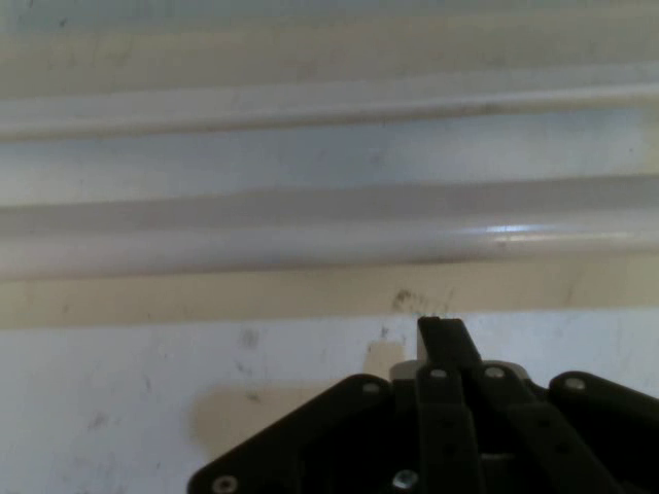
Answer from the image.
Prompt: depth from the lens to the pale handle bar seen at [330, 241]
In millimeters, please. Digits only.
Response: 165

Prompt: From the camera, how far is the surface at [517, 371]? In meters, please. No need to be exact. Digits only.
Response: 0.14

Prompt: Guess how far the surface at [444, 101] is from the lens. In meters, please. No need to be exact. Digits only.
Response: 0.13

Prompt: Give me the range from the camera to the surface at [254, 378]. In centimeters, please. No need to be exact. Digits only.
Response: 28

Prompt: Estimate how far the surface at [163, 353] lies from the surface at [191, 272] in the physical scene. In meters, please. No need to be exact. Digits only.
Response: 0.13

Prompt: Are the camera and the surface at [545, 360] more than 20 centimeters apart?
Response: yes

